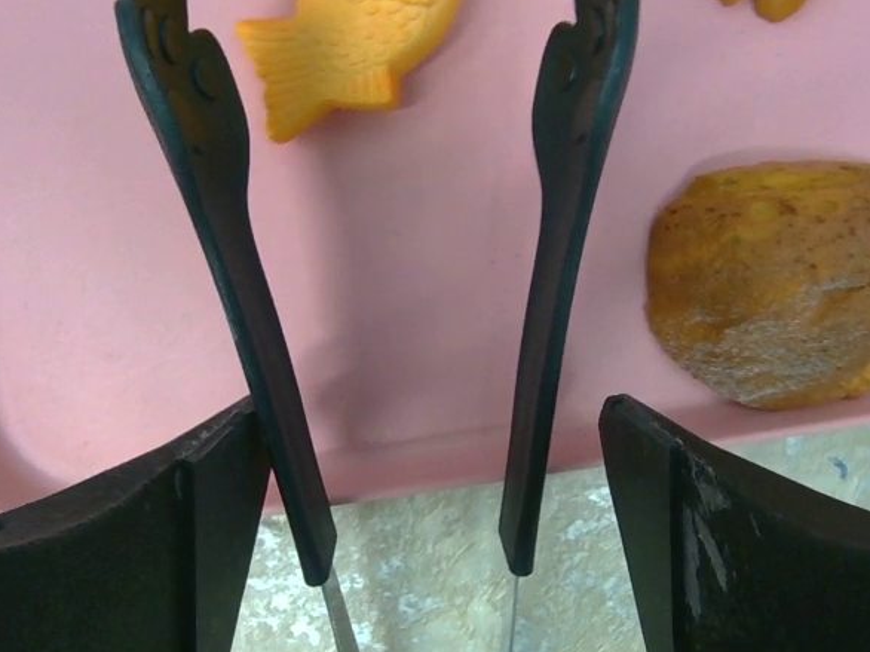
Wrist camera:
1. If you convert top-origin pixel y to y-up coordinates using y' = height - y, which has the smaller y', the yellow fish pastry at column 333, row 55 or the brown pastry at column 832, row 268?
the brown pastry
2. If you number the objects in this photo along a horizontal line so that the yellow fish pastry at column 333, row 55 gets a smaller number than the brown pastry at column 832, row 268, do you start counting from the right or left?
left
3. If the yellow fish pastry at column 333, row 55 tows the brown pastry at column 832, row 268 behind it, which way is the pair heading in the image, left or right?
left
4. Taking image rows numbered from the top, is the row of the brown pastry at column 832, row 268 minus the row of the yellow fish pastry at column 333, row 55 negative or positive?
positive
